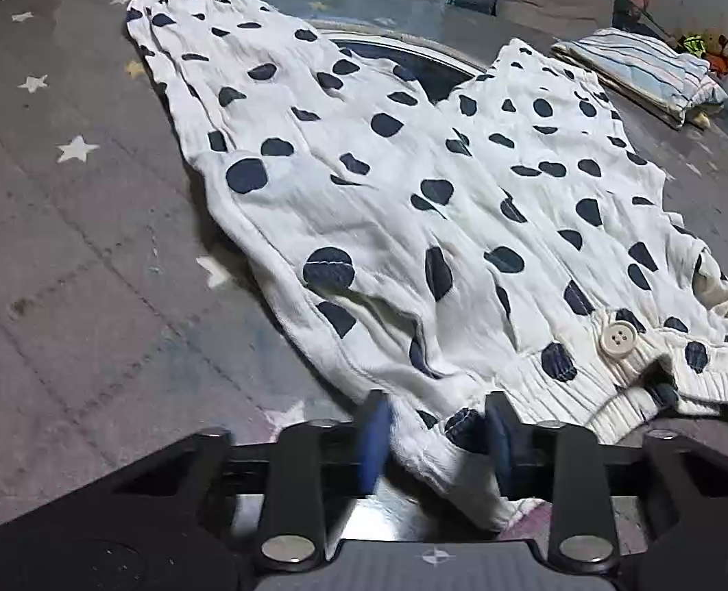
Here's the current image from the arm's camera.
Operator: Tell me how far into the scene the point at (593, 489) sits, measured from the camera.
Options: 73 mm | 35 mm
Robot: 73 mm
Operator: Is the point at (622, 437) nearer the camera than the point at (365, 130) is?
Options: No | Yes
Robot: Yes
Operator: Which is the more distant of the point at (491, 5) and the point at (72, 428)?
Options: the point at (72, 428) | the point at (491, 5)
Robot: the point at (491, 5)
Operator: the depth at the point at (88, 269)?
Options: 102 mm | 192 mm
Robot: 192 mm
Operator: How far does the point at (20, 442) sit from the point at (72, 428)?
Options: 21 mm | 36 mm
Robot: 21 mm
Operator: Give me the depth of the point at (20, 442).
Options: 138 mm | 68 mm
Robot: 138 mm
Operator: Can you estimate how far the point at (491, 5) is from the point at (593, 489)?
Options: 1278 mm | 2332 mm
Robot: 2332 mm
